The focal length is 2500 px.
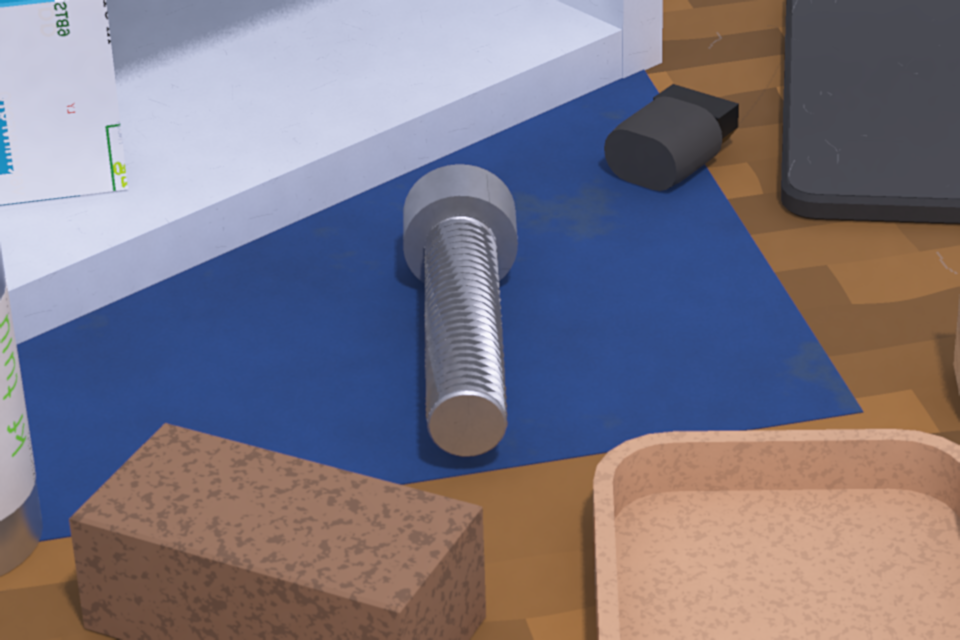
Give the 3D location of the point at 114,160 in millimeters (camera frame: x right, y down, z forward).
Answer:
(-102, -45, 699)

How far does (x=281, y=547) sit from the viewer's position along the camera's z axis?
1.769ft

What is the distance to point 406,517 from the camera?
547mm

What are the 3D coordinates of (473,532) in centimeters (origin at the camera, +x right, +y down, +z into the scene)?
(-0.1, 4.7, 54.9)

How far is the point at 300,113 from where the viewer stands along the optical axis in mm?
743

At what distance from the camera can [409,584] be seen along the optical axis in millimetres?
527

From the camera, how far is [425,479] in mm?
613

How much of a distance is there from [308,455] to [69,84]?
0.442 feet

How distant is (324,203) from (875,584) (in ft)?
0.746

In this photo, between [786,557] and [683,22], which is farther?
[683,22]

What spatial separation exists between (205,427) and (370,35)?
19.4 centimetres

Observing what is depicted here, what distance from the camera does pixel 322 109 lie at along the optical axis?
2.442 ft

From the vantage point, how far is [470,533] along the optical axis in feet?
1.797

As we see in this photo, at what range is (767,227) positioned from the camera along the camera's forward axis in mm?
713

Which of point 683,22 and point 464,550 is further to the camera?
point 683,22

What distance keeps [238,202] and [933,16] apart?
0.246m

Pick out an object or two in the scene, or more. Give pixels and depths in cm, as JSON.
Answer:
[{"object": "plug", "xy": [670, 137], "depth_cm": 72.3}, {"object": "bolt", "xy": [462, 300], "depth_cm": 63.6}]

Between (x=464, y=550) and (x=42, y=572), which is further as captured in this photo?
(x=42, y=572)
